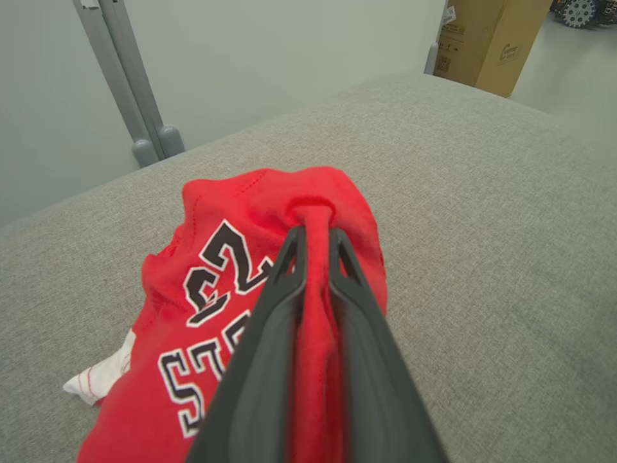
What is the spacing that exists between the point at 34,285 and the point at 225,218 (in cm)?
20.3

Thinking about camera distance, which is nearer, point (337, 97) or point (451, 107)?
point (451, 107)

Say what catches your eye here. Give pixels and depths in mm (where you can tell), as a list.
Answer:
- wheeled machine (587, 9)
- cardboard box (490, 38): 903 mm

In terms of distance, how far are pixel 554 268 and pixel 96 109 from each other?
0.646m

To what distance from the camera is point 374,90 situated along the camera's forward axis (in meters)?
0.474

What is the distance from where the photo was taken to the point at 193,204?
0.393ft

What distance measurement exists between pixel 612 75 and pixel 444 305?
2.160 m

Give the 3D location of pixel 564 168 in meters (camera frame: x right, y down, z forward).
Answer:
(0.278, -0.068, 0.330)

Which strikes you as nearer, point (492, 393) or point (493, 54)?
point (492, 393)

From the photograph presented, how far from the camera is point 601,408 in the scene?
17.5 cm

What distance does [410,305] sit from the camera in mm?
206

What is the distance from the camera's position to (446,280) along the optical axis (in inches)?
8.71

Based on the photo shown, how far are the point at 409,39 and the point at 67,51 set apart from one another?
87.2 centimetres

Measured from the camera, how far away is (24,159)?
47.3cm

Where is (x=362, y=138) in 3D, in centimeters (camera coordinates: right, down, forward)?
(6.2, -10.7, 35.5)

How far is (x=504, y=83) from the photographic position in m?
1.125

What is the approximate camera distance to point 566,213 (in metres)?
0.278

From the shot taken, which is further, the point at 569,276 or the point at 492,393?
the point at 569,276
